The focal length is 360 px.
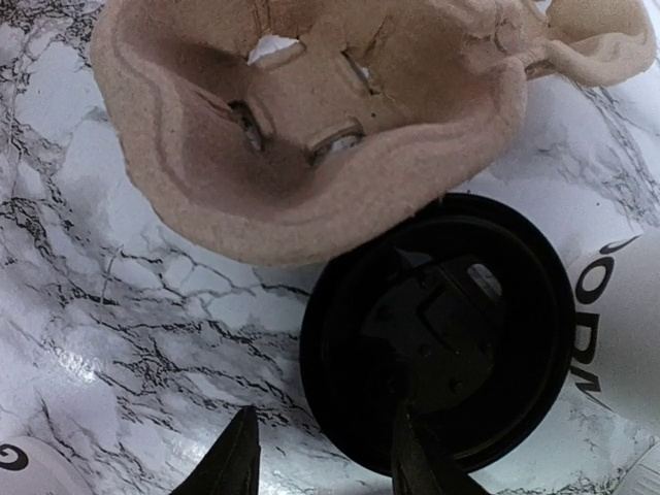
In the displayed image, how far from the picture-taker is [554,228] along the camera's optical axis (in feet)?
0.406

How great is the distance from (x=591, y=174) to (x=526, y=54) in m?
0.083

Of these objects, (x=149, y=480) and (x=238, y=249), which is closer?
(x=238, y=249)

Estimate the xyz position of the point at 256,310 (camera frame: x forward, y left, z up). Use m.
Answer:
(0.114, 0.021, -0.022)

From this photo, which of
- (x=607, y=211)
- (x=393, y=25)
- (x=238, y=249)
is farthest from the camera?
(x=607, y=211)

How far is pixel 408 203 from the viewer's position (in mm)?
73

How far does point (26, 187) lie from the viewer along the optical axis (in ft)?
0.368

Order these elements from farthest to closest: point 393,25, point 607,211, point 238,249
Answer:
point 607,211 > point 393,25 > point 238,249

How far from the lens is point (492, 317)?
115 mm

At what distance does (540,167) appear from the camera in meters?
0.126

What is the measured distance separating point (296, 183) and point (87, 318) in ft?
0.299

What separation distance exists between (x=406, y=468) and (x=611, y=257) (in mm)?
96

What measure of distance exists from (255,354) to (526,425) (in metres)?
0.095

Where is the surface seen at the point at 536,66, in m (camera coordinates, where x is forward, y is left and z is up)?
(0.083, -0.064, 0.053)

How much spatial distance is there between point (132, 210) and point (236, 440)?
8.6cm

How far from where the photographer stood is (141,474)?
4.16 inches

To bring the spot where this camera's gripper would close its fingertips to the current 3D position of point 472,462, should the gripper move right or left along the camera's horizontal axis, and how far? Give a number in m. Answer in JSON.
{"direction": "right", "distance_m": 0.048}

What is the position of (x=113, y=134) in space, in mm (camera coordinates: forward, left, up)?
(116, 80, 42)

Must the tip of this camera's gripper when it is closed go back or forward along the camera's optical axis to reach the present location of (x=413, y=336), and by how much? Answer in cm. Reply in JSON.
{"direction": "forward", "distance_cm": 2.0}

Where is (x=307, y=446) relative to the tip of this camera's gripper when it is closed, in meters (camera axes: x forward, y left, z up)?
(0.017, 0.006, -0.018)

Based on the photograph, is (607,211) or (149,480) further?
(607,211)

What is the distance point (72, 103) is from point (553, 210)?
0.672 feet

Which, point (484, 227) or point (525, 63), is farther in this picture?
point (484, 227)

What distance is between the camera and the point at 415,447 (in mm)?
71

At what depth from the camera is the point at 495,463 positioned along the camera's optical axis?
114 mm

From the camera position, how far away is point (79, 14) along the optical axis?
120 millimetres

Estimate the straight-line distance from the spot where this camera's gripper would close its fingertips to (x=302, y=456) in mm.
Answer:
29
